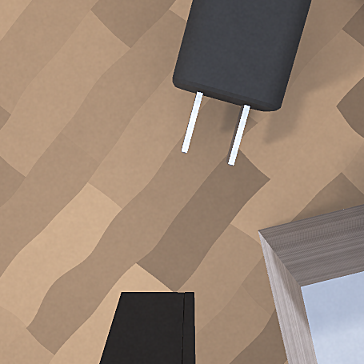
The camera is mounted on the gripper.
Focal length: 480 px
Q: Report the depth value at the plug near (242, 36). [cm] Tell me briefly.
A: The depth of the plug near (242, 36) is 11 centimetres.
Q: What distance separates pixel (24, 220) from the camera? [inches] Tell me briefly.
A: Pixel (24, 220) is at a depth of 6 inches.
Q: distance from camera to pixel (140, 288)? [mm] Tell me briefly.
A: The camera is separated from pixel (140, 288) by 145 millimetres.
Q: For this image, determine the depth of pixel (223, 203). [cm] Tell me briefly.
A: In this image, the depth of pixel (223, 203) is roughly 14 centimetres.
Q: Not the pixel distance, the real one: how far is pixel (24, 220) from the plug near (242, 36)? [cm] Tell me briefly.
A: The Euclidean distance from pixel (24, 220) to the plug near (242, 36) measures 8 centimetres.
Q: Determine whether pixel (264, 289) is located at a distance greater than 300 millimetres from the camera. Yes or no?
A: No
